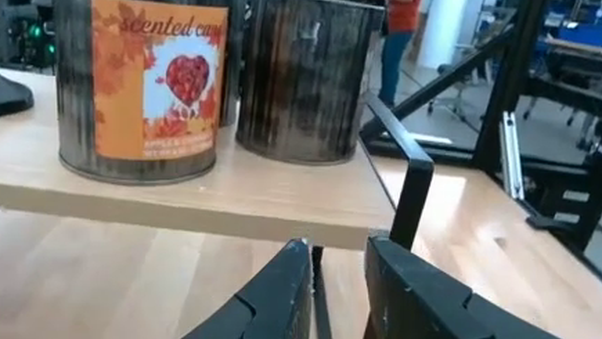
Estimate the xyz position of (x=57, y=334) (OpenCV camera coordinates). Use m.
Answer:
(-0.165, 0.111, 0.296)

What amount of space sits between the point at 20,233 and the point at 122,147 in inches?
11.05

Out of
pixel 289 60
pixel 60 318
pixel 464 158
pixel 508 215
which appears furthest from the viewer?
pixel 464 158

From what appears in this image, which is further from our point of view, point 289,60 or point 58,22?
point 289,60

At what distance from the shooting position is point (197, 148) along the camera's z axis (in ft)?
0.69

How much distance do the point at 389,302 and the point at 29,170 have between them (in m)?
0.17

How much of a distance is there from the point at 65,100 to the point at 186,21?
0.06 meters

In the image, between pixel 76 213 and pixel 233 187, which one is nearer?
pixel 76 213

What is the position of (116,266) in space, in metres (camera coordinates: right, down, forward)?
(-0.156, 0.082, 0.375)

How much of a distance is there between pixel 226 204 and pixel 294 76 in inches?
3.35

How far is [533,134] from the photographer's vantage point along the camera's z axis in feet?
11.83

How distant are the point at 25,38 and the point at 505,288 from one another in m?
4.20

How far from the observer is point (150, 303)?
340mm

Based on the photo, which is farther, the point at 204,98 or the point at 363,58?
the point at 363,58

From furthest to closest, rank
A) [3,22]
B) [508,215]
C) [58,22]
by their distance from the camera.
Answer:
[3,22]
[508,215]
[58,22]

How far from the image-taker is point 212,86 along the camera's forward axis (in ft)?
0.68

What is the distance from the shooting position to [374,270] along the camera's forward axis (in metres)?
0.10

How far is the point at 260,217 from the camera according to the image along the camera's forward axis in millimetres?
189

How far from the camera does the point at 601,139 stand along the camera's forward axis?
0.81 meters

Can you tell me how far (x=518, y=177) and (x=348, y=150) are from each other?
532 millimetres

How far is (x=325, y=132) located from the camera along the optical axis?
0.25m

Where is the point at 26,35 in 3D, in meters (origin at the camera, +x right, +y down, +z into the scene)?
(-2.247, -1.099, 3.610)

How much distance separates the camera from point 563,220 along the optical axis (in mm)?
795
